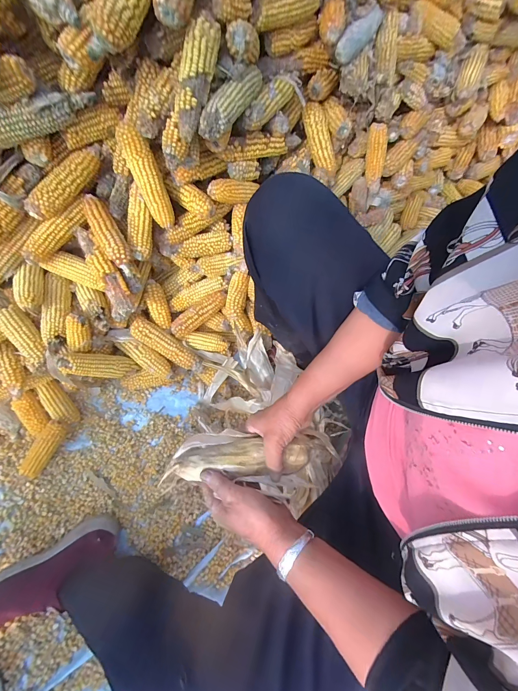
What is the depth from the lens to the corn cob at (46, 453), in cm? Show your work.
Opposite edges: (61, 422), (23, 476)
Actual span across the line of sight ≈ 14.0 cm
Span in the image = √((61 - 23)² + (476 - 422)²) = 66 px
Focal length ≈ 310 px
Depth = focal length · actual span / span in the image = 310 · 14.0 / 66 = 65.8 cm
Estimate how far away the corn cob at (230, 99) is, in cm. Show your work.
Opposite edges: (257, 67), (201, 137)
Actual span across the line of sight ≈ 15.2 cm
Span in the image = √((257 - 201)² + (137 - 67)²) = 90 px
Depth = focal length · actual span / span in the image = 310 · 15.2 / 90 = 52.4 cm
